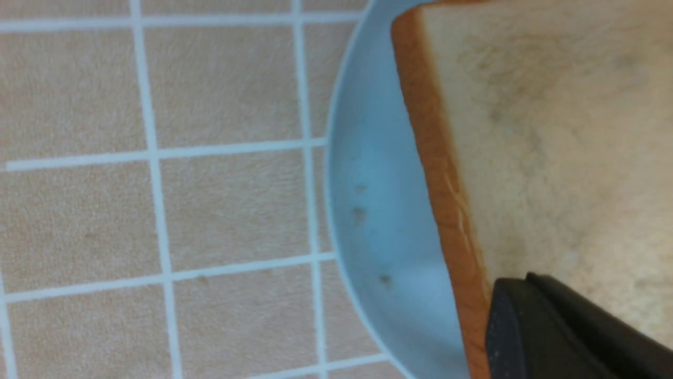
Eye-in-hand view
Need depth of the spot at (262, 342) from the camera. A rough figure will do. I'd estimate 17cm.
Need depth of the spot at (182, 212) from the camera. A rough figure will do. I'd estimate 16cm.
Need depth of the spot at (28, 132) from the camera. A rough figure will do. I'd estimate 15cm.
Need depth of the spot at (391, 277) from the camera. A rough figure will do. I'd estimate 17cm.
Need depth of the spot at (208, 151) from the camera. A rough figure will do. I'd estimate 16cm.
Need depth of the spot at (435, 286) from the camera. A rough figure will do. I'd estimate 18cm.
